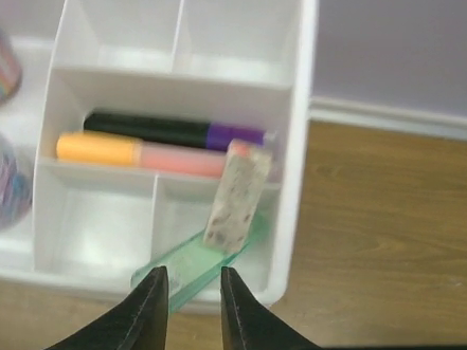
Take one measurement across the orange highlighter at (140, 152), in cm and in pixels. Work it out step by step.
Actual size ≈ 1.4 cm
Edge pixels: (139, 167), (142, 140)
Apparent size = √((142 − 139)² + (167 − 140)²) = 27 px
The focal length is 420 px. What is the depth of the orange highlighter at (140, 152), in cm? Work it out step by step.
Depth = focal length × actual size / apparent size = 420 × 1.4 / 27 = 21.8 cm
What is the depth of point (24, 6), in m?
0.25
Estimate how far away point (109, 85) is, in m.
0.23
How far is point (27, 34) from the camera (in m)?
0.28
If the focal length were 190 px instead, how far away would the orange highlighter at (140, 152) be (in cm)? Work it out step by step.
Depth = focal length × actual size / apparent size = 190 × 1.4 / 27 = 9.9 cm
